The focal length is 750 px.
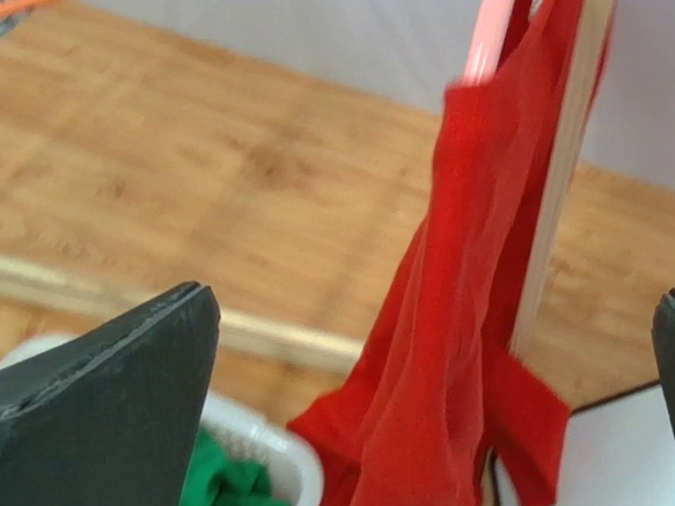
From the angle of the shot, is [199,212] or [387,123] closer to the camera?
[199,212]

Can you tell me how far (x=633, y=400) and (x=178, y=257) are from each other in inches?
17.74

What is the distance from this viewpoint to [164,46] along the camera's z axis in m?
0.951

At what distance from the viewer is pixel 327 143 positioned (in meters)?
0.838

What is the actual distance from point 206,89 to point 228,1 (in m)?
0.106

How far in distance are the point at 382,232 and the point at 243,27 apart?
0.327 meters

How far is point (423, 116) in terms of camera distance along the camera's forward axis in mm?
852

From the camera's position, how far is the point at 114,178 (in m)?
0.829

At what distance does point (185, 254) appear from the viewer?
0.765 metres

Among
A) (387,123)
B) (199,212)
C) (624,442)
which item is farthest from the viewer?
(387,123)

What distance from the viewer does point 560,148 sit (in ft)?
1.105

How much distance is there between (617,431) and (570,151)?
0.871 feet

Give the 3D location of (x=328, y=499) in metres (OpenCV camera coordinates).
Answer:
(-0.005, 0.183, 0.570)

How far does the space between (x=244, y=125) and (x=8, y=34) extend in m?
0.355

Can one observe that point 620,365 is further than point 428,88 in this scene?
No

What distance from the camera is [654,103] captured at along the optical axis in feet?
2.269

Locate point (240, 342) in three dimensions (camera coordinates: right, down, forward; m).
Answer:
(-0.082, 0.077, 0.674)

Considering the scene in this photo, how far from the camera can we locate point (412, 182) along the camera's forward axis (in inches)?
31.40

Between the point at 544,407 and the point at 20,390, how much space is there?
1.610 feet

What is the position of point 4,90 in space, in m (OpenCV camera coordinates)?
(-0.386, -0.192, 0.922)

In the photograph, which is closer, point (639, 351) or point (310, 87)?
point (639, 351)

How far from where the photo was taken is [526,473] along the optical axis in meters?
0.549

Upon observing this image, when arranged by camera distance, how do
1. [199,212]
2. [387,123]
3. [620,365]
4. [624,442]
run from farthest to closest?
1. [387,123]
2. [199,212]
3. [620,365]
4. [624,442]
